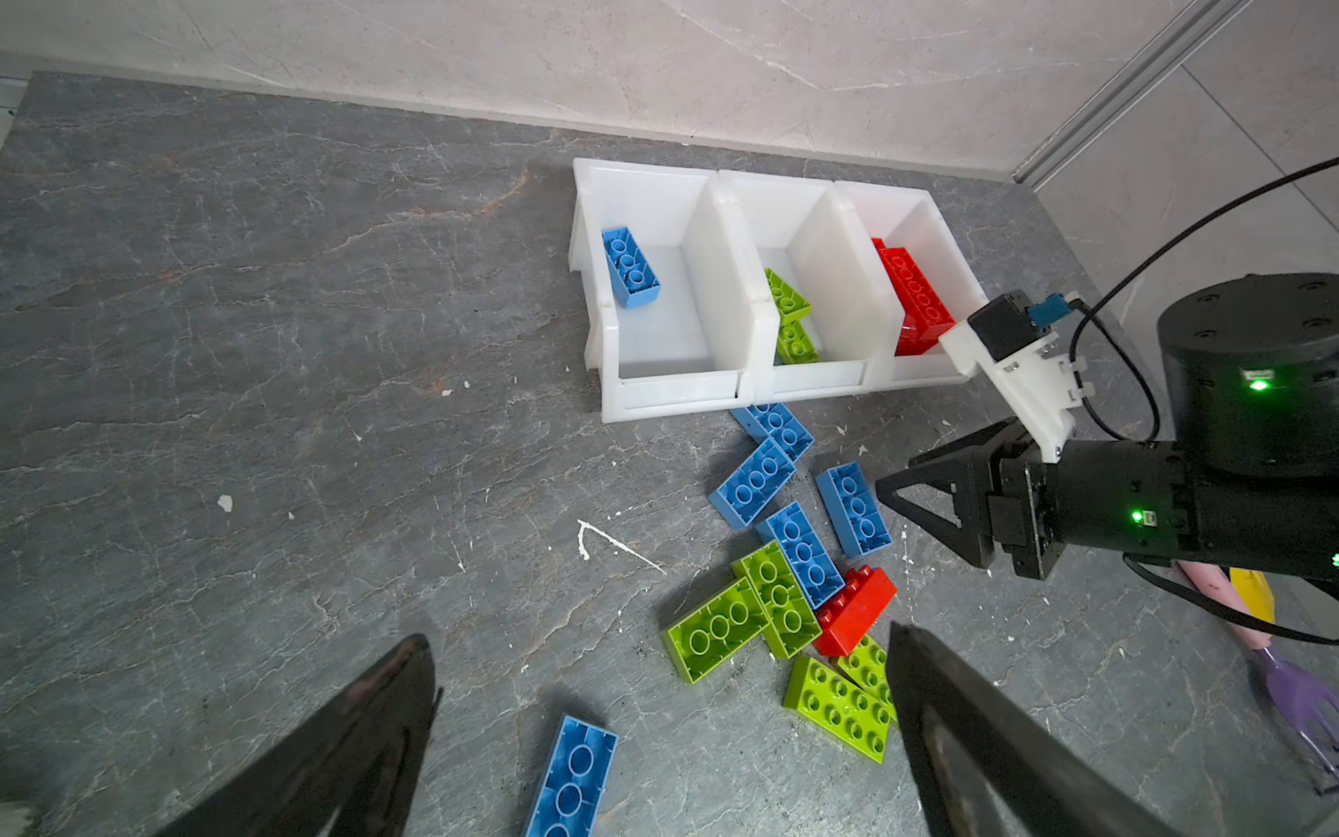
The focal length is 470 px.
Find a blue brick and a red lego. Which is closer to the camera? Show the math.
Blue brick: pixel (569, 794), depth ≈ 24.7 cm
Red lego: pixel (853, 608), depth ≈ 31.9 cm
Comparison: 24.7 < 31.9
Closer: blue brick
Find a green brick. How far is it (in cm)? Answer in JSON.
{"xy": [792, 629], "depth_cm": 31.4}
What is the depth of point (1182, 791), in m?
0.368
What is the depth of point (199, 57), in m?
0.385
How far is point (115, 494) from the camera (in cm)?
25.6
